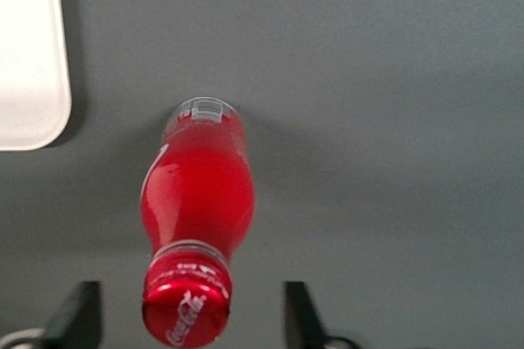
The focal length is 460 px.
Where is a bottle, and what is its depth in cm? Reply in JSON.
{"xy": [195, 198], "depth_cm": 17.8}
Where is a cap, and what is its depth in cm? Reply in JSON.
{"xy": [187, 305], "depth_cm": 13.4}
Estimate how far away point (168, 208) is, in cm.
17.5
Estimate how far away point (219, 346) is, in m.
0.36
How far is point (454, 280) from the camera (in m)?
0.35
